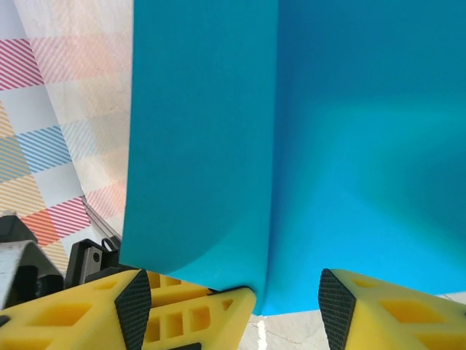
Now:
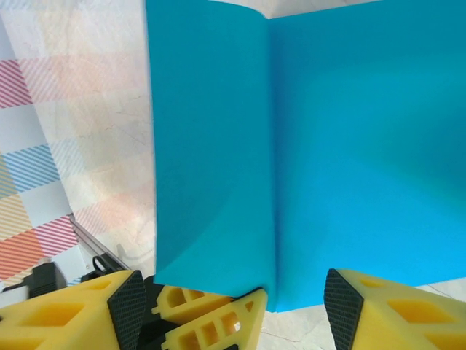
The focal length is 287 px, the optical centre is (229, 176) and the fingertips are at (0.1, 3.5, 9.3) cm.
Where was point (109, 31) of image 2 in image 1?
[108, 3]
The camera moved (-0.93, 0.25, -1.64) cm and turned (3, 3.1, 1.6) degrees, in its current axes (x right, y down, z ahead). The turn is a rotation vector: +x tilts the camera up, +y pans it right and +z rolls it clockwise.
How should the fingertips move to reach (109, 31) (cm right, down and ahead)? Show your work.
In image 1: (108, 3)
Lens distortion: small
Corrected for the turn = (108, 3) rotated by (-3, -3.1, -1.6) degrees = (89, 23)
Disparity in x = 89 - 109 = -20 px
Pixels from centre = 89 - 229 = -140 px
Depth = (focal length * move right - pixels from centre * move ahead) / disparity = (287 * (-0.93) - (-140) * (-1.64)) / (-20) = (-266.91 - 229.6) / (-20) = -496.51 / (-20) = 24.8 cm
Right of the camera = (x - centre x) * depth / focal length = (109 - 229) * 24.8 / 287 = -10.4 cm
Down from the camera = (y - centre y) * depth / focal length = (31 - 176) * 24.8 / 287 = -12.5 cm
From the fingertips = (right, down, depth) - fingertips = (-10.4, -12.5, 24.8) - (0.1, 3.5, 9.3) = (-10.5, -16.0, 15.5) cm
Between the fingers? no
